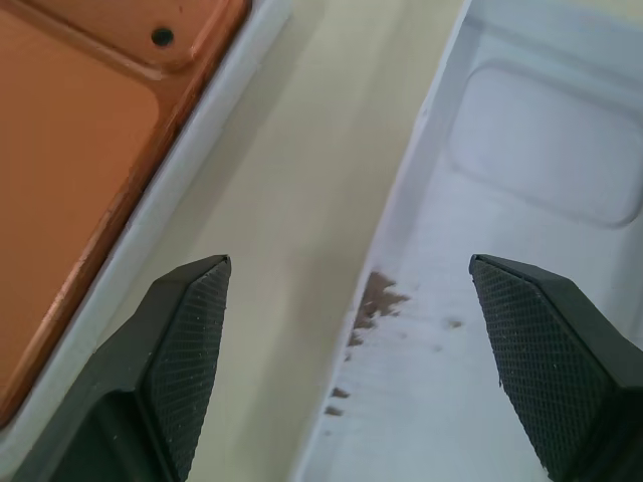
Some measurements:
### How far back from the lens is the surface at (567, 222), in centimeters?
14.6

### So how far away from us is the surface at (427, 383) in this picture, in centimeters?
13.6

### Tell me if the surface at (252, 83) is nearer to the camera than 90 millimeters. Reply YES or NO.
NO

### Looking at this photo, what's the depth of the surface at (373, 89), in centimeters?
14.8

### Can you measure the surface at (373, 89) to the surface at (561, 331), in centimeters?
11.1

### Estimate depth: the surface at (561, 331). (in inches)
2.6

